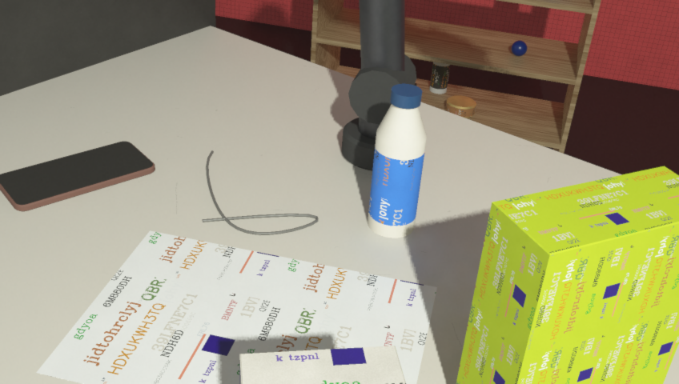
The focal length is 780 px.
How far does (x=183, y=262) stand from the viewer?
762 millimetres

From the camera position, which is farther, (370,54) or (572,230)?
(370,54)

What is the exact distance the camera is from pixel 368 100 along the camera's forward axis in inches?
35.25

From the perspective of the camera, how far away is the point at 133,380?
0.629 meters

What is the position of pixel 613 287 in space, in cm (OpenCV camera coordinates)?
(18.4, 6.4, 52.6)

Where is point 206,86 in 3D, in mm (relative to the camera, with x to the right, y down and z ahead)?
(-188, -150, 1111)

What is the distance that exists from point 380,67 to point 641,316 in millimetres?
431

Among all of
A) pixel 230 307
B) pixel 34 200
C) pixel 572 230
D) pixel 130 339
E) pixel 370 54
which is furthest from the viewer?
pixel 370 54

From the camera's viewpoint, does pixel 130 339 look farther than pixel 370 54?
No

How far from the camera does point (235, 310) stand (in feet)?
2.322

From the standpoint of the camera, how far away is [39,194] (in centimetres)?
83.5

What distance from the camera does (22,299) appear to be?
703 mm

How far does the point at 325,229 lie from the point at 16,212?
0.322 metres

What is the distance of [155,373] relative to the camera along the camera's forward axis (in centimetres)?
63.7

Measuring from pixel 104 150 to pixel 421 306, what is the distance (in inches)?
16.93

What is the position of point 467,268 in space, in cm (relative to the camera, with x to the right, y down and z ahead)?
(12.8, 7.6, 78.4)

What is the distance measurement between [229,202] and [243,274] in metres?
0.130

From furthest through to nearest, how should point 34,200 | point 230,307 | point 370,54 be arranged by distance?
point 370,54
point 34,200
point 230,307

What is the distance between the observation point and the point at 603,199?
21.19 inches

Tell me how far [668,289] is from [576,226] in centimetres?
10.5

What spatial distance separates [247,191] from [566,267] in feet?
1.512

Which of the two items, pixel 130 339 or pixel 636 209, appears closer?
pixel 636 209

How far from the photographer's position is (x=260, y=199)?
0.868 metres
